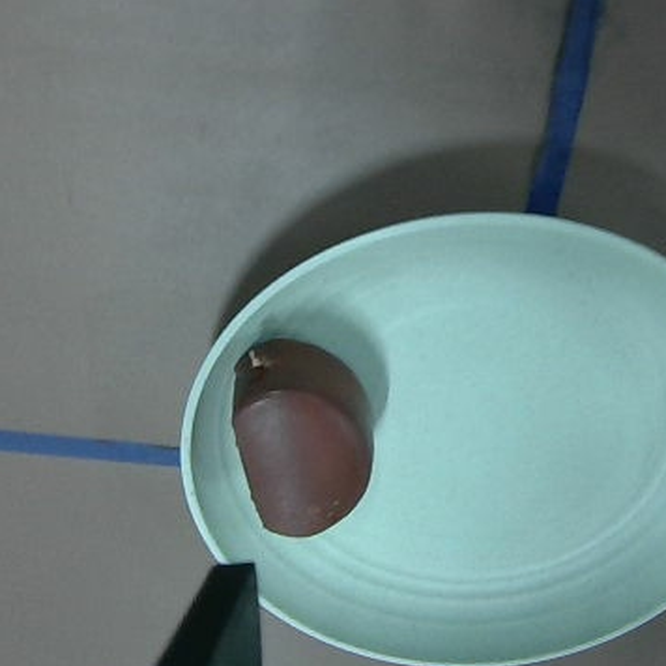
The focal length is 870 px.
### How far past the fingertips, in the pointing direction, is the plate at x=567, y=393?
14.7 centimetres

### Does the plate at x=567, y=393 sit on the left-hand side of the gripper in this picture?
no

